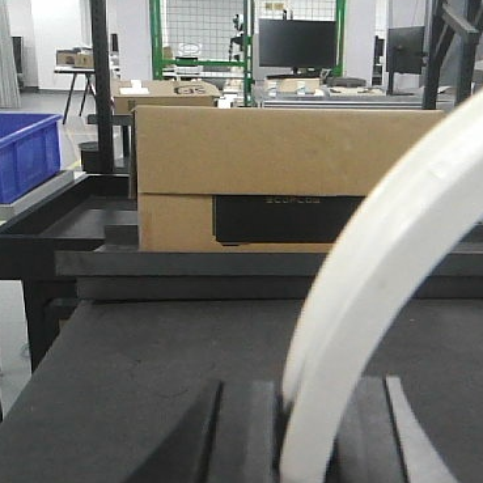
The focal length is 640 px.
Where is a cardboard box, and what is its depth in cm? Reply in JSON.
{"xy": [248, 179], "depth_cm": 96.3}
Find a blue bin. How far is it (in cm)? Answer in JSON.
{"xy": [0, 155], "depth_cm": 147.3}
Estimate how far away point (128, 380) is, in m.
0.770
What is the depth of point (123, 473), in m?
0.613
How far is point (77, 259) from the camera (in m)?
0.946
